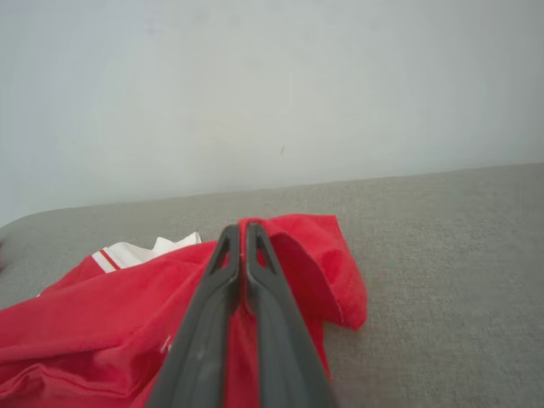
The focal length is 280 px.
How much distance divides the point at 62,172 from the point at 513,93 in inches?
34.96

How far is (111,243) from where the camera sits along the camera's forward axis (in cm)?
34.5

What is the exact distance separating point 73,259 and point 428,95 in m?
0.545

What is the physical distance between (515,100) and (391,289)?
0.391m

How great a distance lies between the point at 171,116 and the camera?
0.511 m

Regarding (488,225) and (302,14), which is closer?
(488,225)

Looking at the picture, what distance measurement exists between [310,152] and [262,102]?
0.403ft

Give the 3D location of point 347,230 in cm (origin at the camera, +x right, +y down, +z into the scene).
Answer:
(7.6, 2.7, 28.9)

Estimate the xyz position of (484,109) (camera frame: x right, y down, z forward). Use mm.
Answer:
(317, -141, 428)

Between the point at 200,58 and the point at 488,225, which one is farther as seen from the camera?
the point at 200,58

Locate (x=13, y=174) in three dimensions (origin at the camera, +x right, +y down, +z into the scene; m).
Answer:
(-0.679, -0.078, 0.669)

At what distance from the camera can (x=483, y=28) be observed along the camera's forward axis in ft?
1.224

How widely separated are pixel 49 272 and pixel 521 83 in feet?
2.222

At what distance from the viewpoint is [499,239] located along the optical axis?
0.806 feet

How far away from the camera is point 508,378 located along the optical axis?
16.3cm

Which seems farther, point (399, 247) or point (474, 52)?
point (474, 52)

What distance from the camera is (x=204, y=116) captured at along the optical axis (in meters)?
0.501

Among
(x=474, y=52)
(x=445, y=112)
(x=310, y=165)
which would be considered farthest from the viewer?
(x=310, y=165)

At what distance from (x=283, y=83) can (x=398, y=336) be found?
390 mm

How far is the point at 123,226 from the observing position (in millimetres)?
378

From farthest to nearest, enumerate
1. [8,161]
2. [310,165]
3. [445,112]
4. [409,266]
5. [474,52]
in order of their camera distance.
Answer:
[8,161] → [310,165] → [445,112] → [474,52] → [409,266]

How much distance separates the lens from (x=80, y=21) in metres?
0.440

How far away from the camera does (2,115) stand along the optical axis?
57.4 cm
